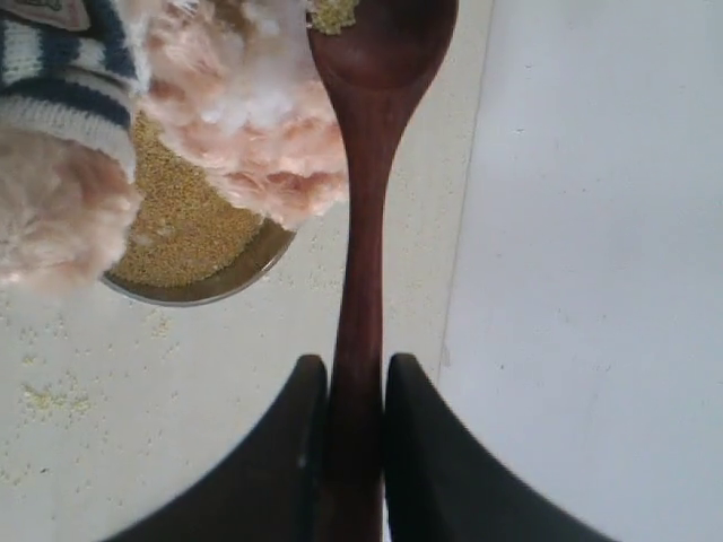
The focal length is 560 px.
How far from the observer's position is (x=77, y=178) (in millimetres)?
139

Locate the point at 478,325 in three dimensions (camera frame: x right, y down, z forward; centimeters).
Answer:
(10.8, 7.3, 51.0)

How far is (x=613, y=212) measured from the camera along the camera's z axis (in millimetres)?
404

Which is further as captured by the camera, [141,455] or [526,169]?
[526,169]

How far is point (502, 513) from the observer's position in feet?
0.215

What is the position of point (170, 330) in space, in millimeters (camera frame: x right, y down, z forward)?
(-119, 53, 351)

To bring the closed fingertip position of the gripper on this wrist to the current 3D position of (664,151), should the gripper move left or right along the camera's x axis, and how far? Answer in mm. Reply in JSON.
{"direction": "right", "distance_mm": 203}

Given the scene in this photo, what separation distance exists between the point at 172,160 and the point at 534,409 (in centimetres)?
34.9

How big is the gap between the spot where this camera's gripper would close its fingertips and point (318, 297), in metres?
0.306

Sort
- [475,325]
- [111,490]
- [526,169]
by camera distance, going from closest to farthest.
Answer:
[111,490] → [526,169] → [475,325]

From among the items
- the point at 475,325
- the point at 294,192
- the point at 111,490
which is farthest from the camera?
the point at 475,325

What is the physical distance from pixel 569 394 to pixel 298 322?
0.220 m

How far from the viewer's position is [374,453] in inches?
3.95

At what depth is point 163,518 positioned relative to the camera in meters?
0.062

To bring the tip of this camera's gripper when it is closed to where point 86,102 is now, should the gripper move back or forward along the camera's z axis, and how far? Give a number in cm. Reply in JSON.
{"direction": "forward", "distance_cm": 2.8}

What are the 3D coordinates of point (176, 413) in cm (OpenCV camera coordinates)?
(-11.9, 10.9, 36.5)

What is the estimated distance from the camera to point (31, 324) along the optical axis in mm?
298

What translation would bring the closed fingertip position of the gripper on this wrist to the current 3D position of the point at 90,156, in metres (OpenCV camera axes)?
(-0.069, -0.055, 0.024)

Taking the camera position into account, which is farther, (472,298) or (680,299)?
(472,298)

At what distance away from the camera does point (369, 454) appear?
0.100 metres

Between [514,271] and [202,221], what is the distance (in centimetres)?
27.8

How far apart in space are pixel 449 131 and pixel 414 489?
17.03 inches

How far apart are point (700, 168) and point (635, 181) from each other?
4.2cm

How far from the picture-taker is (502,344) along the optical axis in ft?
1.607

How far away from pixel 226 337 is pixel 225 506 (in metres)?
0.324

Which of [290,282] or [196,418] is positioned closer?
[196,418]

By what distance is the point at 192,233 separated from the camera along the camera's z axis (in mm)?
304
